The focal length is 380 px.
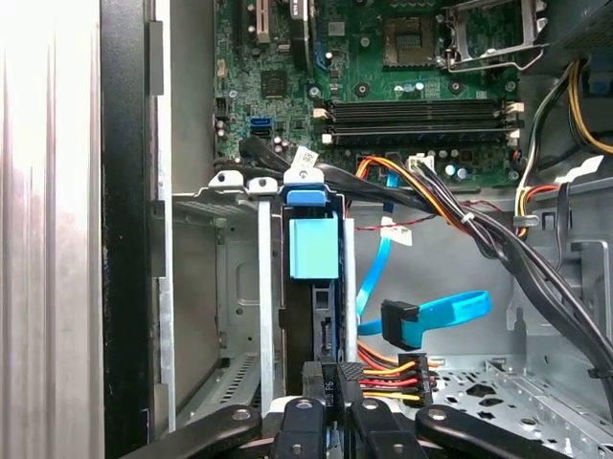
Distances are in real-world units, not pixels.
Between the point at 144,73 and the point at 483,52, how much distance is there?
263mm

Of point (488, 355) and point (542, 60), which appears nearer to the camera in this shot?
point (542, 60)

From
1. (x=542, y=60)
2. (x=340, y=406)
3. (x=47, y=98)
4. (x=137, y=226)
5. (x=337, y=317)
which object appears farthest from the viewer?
(x=47, y=98)

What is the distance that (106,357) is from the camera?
0.492 ft

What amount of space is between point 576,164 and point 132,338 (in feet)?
1.117

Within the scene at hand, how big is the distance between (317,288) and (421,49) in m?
0.236

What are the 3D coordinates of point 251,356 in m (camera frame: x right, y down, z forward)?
(-0.042, 0.098, 0.303)

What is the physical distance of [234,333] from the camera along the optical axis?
0.320m

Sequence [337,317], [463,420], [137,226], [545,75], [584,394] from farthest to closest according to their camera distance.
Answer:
1. [545,75]
2. [584,394]
3. [337,317]
4. [137,226]
5. [463,420]

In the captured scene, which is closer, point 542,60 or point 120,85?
point 120,85

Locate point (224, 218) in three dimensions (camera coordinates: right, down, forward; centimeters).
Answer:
(-6.7, -1.3, 32.0)

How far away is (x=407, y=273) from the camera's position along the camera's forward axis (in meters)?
0.321

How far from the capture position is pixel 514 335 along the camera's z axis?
31.4cm

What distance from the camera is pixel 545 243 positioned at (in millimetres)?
254

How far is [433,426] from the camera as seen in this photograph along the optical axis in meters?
0.102

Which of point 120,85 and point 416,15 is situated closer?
point 120,85

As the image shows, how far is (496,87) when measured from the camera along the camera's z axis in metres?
0.301

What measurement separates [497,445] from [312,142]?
0.250 m

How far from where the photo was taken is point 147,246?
0.152 metres

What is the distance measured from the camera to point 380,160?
10.63 inches

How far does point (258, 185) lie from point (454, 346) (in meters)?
0.241

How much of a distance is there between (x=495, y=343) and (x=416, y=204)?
0.154 m

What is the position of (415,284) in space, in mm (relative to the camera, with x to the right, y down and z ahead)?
(94, 43, 321)
